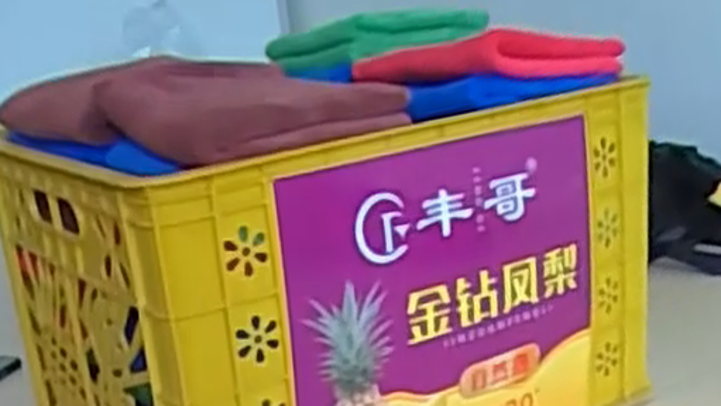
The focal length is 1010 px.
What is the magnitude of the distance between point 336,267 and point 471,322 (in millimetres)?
137

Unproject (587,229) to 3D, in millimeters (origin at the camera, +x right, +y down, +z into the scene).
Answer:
(191, 22, 848)

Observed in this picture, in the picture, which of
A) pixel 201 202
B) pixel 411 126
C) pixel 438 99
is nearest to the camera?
pixel 201 202

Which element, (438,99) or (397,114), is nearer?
(397,114)

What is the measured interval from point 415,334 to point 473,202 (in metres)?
0.110

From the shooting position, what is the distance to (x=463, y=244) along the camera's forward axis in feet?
2.485

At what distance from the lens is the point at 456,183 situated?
74.0cm

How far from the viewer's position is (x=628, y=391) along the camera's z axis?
2.962ft

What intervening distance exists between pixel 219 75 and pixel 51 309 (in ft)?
0.797

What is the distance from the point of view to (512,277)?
0.783m

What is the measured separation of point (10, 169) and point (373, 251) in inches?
13.71

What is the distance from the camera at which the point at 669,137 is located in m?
1.528

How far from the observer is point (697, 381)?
1.193 m

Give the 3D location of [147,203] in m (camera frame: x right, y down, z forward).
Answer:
(-0.130, 0.001, 0.620)

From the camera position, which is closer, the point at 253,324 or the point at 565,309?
the point at 253,324

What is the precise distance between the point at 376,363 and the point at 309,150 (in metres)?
0.162

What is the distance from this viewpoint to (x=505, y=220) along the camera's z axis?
78.6 cm

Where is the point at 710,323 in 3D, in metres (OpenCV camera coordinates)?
(0.436, 0.150, 1.247)

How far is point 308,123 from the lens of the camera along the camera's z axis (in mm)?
675

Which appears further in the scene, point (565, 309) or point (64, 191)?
point (565, 309)

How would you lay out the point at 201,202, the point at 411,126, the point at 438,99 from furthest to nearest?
the point at 438,99, the point at 411,126, the point at 201,202

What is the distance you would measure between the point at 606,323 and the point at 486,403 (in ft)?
0.497

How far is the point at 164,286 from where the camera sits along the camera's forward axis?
0.634 m
